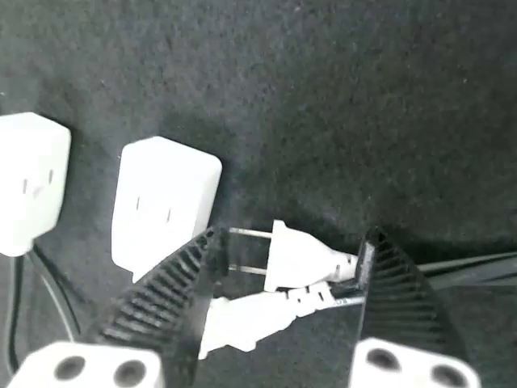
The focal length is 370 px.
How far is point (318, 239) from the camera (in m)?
0.135
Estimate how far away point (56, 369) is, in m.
0.072
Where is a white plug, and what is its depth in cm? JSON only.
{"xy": [35, 143], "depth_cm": 13.2}
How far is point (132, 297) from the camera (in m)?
0.094
